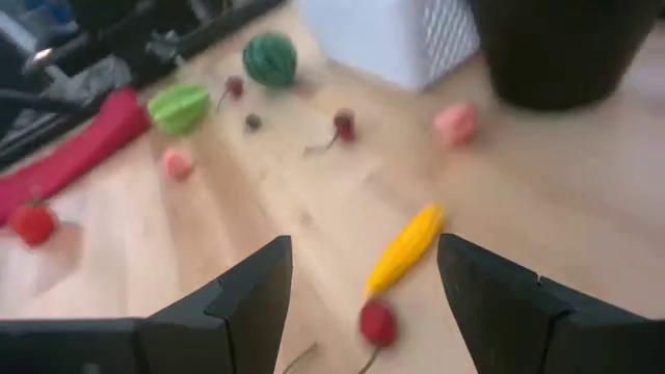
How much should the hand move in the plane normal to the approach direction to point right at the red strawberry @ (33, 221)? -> 323 millimetres to the left / 98 millimetres down
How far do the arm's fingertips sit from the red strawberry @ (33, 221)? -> about 401 millimetres
